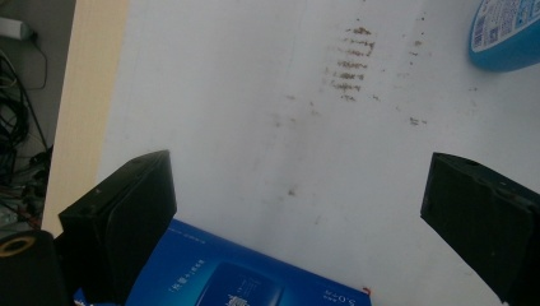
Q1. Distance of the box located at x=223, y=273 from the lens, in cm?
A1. The camera is 25.9 centimeters from the box located at x=223, y=273.

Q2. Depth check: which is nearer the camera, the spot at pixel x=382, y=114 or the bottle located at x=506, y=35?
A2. The bottle located at x=506, y=35.

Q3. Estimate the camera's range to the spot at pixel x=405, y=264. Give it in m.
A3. Its depth is about 0.285 meters.

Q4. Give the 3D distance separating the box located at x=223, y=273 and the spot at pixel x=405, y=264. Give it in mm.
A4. About 187 millimeters.

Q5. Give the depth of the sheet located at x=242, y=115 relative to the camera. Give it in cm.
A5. I'd say 30.5 centimeters.

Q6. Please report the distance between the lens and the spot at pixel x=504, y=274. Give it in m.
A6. Around 0.061 meters.

